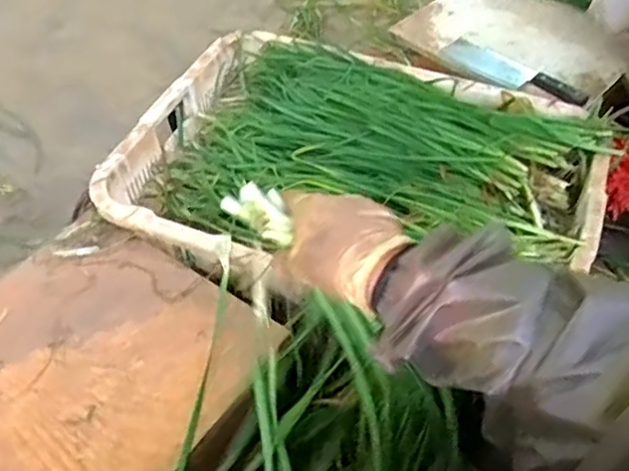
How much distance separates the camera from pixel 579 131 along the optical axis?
3.025 feet

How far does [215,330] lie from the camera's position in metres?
0.775

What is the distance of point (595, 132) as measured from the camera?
0.917m

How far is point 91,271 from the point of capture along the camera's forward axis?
0.844 metres

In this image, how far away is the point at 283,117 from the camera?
40.77 inches

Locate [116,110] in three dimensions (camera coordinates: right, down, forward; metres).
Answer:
(-0.453, -0.287, 1.434)

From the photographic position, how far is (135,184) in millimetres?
993

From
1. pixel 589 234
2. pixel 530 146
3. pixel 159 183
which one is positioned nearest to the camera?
pixel 589 234

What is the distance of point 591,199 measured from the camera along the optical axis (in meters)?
0.848

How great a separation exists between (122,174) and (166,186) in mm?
76

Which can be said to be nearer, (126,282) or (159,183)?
(126,282)

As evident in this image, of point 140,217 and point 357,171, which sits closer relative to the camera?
point 140,217

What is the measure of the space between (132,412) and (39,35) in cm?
155.3

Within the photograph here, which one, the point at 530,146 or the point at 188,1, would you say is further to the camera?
the point at 188,1

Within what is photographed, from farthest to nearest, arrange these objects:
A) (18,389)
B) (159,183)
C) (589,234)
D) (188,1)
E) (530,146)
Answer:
(188,1)
(159,183)
(530,146)
(589,234)
(18,389)

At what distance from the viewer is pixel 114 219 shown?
0.860 metres

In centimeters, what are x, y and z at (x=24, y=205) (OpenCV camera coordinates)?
(-63.3, -6.6, 136.6)

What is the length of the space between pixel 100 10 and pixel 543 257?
61.61 inches

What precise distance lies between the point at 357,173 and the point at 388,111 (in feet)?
0.385

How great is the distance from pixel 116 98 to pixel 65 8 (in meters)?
0.605

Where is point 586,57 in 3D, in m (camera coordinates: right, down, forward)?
(0.472, -0.310, 1.075)

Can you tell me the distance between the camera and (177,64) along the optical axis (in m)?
1.495

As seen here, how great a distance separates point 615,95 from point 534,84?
15.7 cm
